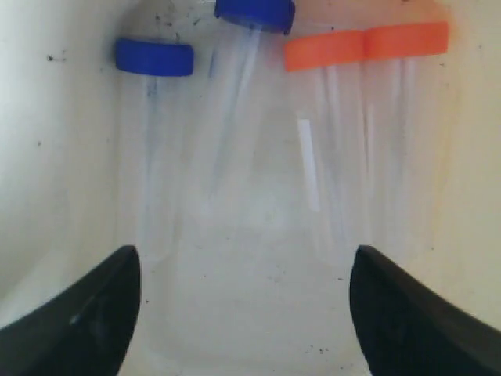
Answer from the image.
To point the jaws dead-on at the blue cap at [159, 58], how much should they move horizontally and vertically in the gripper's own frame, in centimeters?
left by 3.7 centimetres, up by 5.9 centimetres
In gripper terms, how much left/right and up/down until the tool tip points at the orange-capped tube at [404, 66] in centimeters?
right by 7.7 centimetres, up by 5.4 centimetres
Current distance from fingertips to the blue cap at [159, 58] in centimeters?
about 10.1 centimetres
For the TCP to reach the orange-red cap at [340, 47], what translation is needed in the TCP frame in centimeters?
right by 4.1 centimetres, up by 6.4 centimetres, forward by 7.4 centimetres
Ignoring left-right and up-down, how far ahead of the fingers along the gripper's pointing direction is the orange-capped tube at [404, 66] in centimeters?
about 9.2 centimetres
